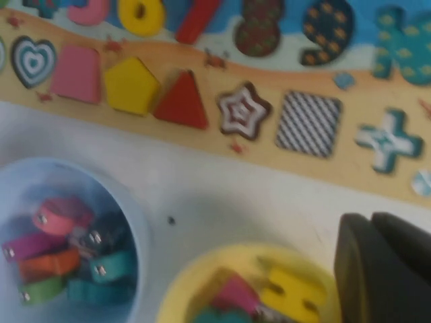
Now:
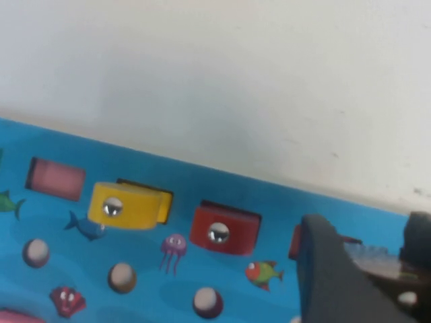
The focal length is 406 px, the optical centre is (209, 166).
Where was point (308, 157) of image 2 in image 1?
out of view
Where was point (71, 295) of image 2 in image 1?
out of view
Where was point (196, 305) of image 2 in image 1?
out of view
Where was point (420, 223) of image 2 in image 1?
on the gripper
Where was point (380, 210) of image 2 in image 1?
out of view
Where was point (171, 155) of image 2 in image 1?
out of view
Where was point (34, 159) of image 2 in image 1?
out of view
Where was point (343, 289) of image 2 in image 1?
on the gripper
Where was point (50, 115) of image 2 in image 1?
out of view
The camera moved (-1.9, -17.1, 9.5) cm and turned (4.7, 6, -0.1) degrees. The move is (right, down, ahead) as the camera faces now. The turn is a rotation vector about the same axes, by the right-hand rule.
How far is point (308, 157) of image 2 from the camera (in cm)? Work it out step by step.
In image 1: out of view, so can't triangulate
Depth by eye: about 16.8 cm
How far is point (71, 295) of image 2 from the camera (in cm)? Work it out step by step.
In image 1: out of view, so can't triangulate
Depth by eye: about 17.6 cm
